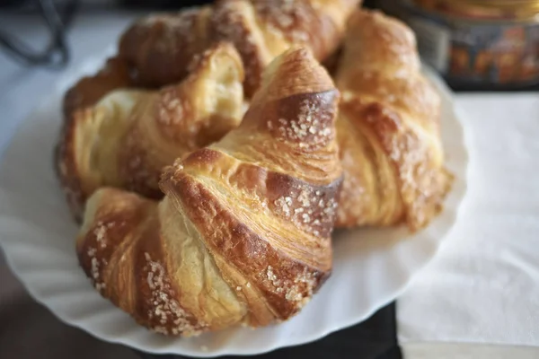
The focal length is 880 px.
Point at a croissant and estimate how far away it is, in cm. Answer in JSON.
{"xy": [230, 218], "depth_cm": 30.3}
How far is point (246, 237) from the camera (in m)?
0.30
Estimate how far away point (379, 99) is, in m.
0.37
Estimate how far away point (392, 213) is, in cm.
36.1
